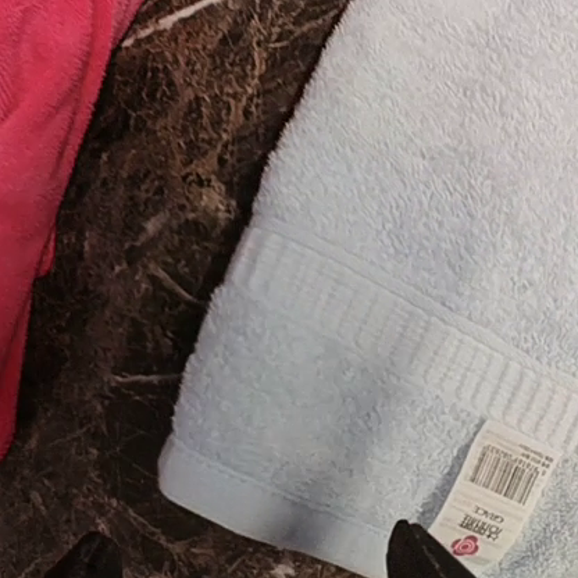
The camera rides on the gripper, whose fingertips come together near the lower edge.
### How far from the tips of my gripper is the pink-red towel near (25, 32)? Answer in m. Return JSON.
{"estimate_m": 0.148}

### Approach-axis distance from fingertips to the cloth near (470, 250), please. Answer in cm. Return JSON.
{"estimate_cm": 6.5}

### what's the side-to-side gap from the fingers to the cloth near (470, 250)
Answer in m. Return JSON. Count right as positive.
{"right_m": 0.065}

